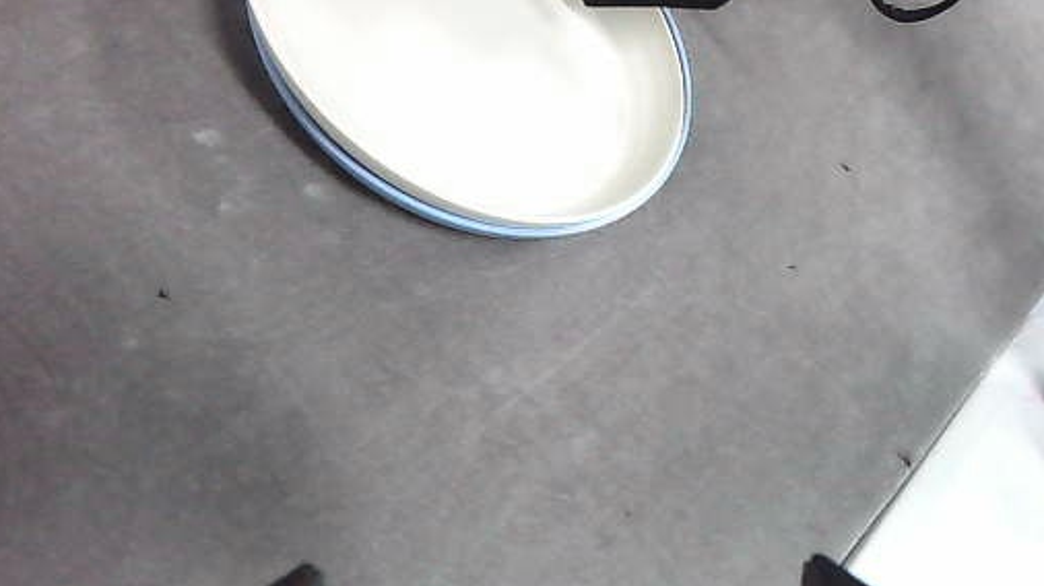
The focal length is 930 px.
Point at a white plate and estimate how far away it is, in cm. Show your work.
Location: (446, 31)
Edge pixels: (258, 52), (686, 52)
Span in the image = 686 - 258 = 428 px
Actual span ≈ 20.0 cm
Depth = focal length · actual span / span in the image = 930 · 20.0 / 428 = 43.5 cm
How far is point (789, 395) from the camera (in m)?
0.433
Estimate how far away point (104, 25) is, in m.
0.363
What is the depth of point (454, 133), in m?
0.407
